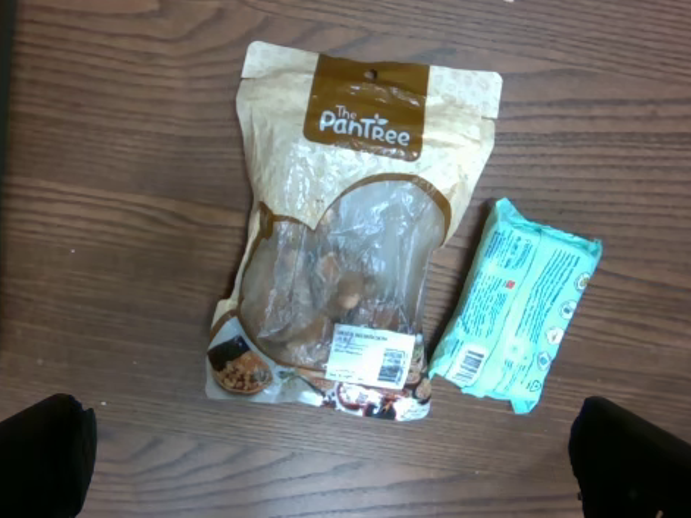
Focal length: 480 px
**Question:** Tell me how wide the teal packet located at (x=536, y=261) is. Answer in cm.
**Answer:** It's about 7.2 cm across.

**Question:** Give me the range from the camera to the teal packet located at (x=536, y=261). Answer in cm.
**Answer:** Somewhere near 29.2 cm.

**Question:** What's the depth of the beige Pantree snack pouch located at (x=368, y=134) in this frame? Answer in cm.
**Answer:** The depth is 28.0 cm.

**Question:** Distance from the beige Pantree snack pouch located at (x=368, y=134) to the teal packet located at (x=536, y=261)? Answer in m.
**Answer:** I get 0.129 m.

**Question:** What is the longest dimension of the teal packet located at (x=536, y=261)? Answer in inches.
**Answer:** 4.7 in end to end.

